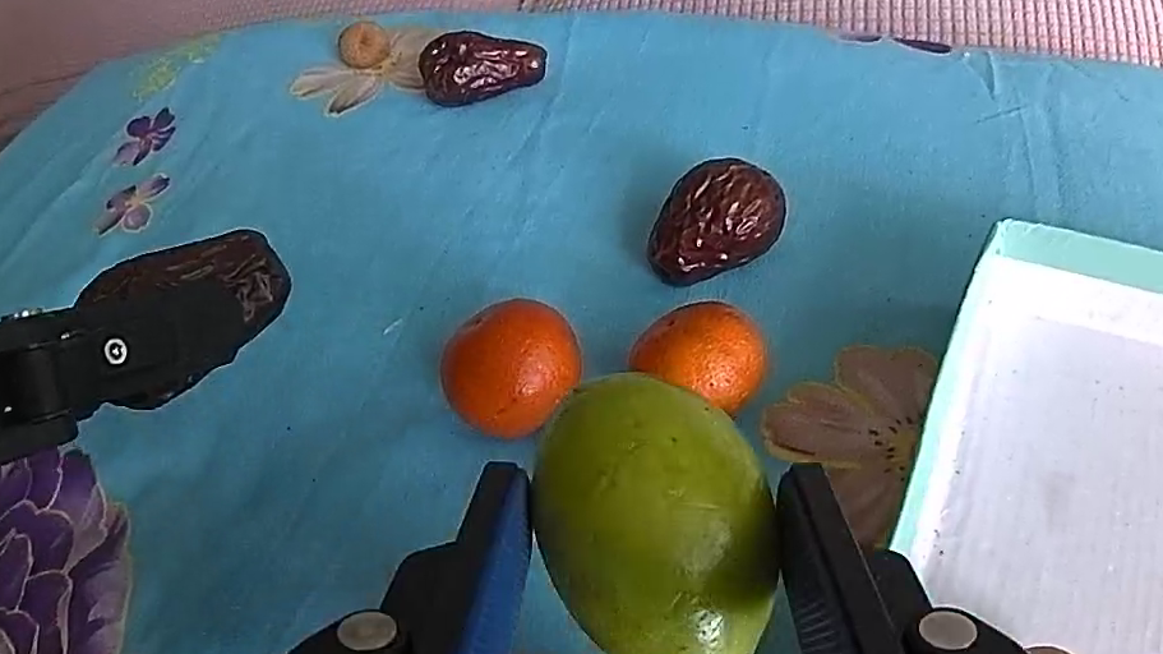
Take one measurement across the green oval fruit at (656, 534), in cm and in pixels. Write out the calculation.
Actual span ≈ 3.5 cm
Opposite edges: (549, 570), (770, 497)
Span in pixels = √((770 - 549)² + (570 - 497)²) = 233 px
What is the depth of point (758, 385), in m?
0.21
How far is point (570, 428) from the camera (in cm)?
12.0
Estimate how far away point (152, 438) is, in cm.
22.0
